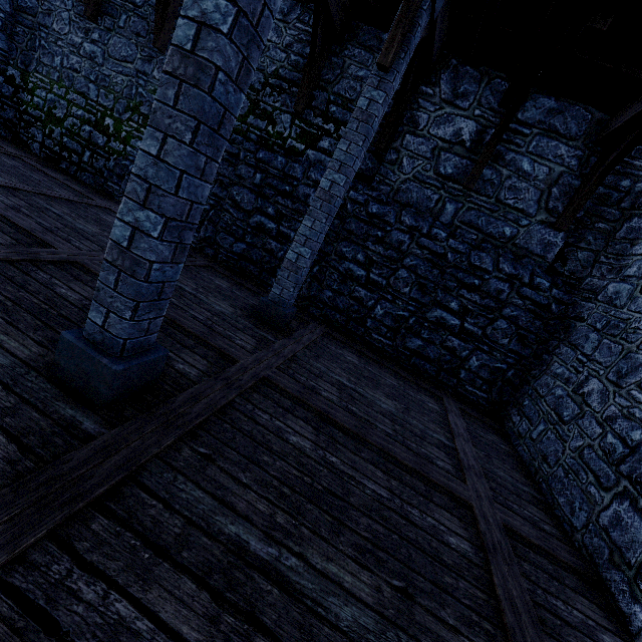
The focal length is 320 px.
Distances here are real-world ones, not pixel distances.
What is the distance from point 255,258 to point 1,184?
15.1 ft

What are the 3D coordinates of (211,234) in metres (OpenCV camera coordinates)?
(-2.66, -2.10, 7.79)

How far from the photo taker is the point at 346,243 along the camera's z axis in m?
7.04

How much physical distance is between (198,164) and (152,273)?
0.78 meters

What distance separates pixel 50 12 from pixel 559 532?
15.7 m

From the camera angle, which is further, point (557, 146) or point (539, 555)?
point (557, 146)

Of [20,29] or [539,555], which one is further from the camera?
[20,29]

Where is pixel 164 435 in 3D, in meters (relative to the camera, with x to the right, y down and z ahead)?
(-1.14, 0.84, 2.34)

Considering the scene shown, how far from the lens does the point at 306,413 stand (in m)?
3.55

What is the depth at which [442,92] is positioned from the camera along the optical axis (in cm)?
652

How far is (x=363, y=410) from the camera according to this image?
4.27 meters

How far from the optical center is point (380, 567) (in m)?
2.22

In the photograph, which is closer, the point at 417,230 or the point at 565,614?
the point at 565,614

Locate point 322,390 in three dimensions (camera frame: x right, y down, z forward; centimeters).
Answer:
(2, 92, 423)

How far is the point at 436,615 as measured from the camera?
2.10 meters

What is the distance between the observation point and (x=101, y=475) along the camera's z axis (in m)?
1.87

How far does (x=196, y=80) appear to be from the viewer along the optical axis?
6.07ft

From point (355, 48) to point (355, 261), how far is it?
4.56 meters

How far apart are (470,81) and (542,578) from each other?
7.94 meters

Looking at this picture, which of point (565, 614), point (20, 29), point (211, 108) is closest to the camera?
point (211, 108)

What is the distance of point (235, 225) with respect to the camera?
7676mm

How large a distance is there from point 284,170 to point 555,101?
5476 mm

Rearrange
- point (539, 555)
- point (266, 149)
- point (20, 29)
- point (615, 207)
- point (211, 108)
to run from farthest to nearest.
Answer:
point (20, 29) > point (266, 149) > point (615, 207) > point (539, 555) > point (211, 108)
